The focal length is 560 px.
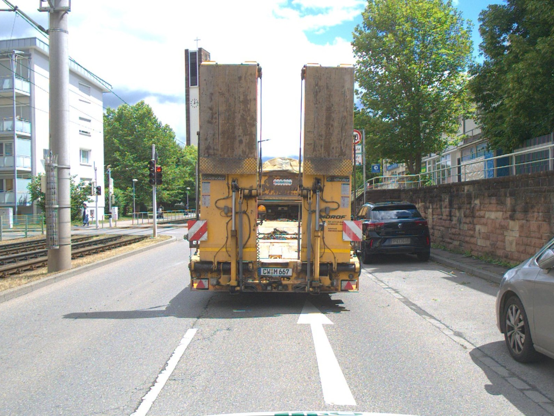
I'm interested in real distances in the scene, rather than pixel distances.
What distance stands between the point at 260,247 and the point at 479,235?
6.87m

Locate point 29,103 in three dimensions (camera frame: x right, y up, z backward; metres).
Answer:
(-19.73, 7.93, -45.05)

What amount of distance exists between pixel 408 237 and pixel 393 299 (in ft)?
17.0

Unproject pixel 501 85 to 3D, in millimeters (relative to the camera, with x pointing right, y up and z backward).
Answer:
(7744, 4000, -19050)

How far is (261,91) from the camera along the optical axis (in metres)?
8.21

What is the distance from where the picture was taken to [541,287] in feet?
16.7

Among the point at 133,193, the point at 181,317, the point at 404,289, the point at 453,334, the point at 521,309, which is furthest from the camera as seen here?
the point at 133,193

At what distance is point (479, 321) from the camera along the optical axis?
288 inches

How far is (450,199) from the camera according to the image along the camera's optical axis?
625 inches

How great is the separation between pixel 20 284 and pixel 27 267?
3.72m

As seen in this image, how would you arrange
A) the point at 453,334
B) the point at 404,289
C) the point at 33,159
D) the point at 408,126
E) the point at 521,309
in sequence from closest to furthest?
the point at 521,309, the point at 453,334, the point at 404,289, the point at 408,126, the point at 33,159

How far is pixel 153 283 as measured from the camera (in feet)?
36.5

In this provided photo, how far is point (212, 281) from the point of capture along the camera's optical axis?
843cm

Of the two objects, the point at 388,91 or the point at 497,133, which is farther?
the point at 388,91

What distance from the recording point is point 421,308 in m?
8.25

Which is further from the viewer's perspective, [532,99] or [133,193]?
[133,193]

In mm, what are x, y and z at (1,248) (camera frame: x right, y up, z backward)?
(-10934, -1532, -22489)

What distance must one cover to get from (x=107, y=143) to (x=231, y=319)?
61445 mm

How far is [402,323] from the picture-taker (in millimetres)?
7291

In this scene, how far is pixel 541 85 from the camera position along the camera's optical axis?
14920mm

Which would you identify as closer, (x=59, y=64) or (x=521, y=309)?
(x=521, y=309)

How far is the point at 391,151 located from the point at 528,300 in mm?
20396

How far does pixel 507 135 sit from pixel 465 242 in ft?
16.0
